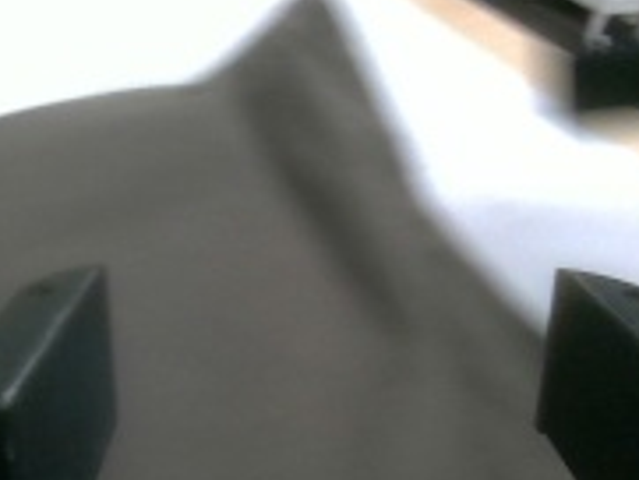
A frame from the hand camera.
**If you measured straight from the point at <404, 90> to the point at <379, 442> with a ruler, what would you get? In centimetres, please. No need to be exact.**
~23 centimetres.

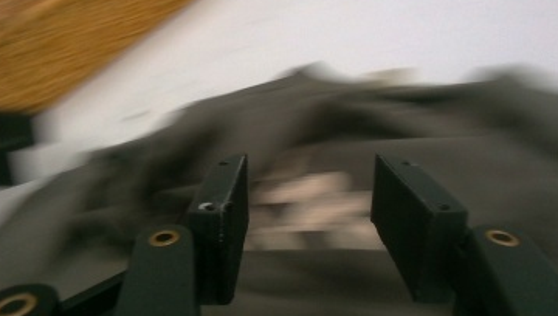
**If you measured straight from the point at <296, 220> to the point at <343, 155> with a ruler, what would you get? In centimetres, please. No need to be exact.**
~5 centimetres.

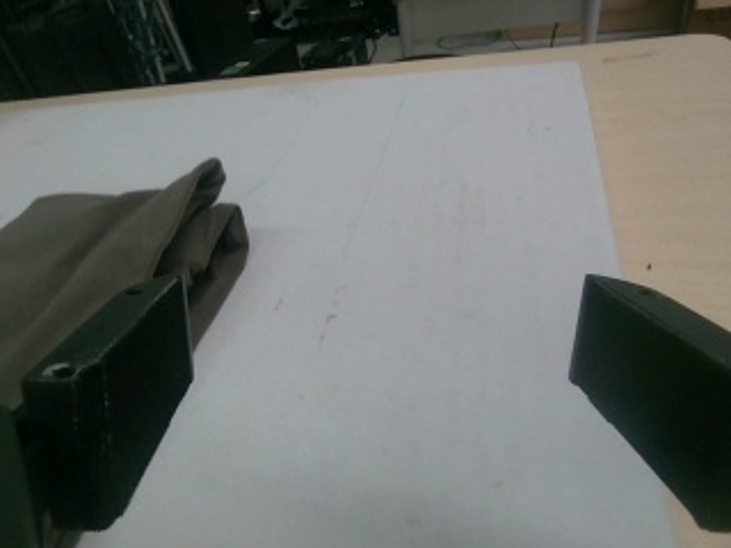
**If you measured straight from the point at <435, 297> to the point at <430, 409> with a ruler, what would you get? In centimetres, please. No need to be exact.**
~6 centimetres.

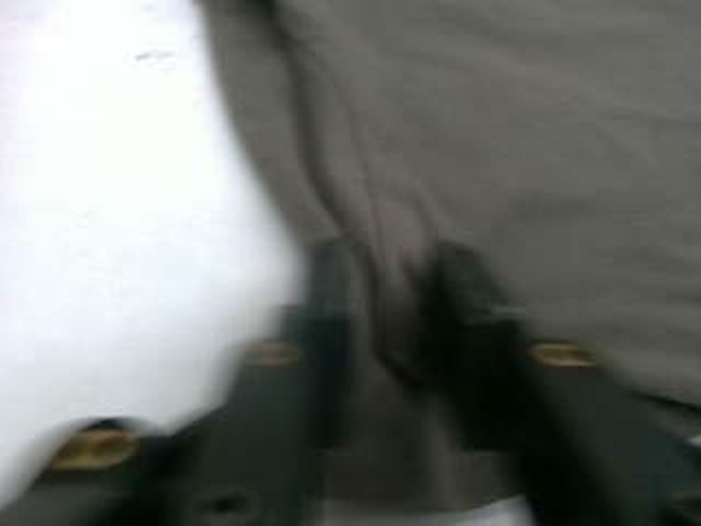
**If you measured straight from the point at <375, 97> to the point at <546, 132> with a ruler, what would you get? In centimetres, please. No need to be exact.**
~5 centimetres.

